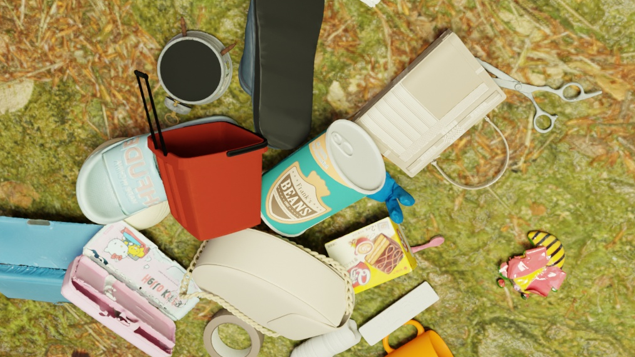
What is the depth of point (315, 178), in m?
0.688
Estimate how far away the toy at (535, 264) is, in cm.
81.2
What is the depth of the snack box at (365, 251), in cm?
82.5
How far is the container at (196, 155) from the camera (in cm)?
71.1
